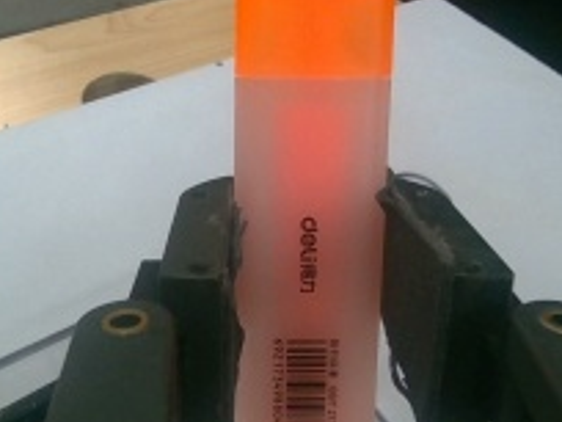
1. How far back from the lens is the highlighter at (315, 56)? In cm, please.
9.3
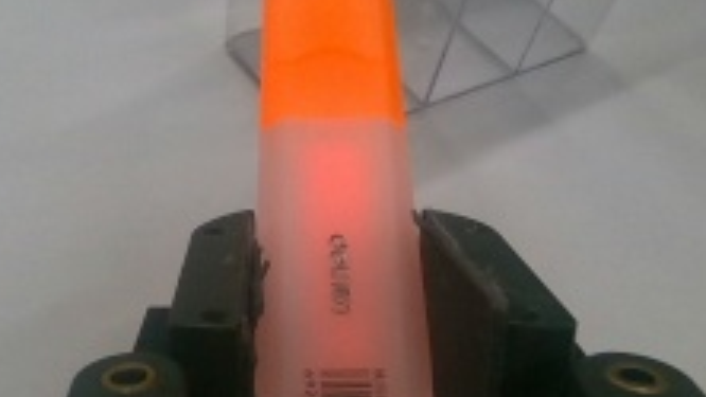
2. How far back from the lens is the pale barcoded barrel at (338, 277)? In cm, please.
8.6
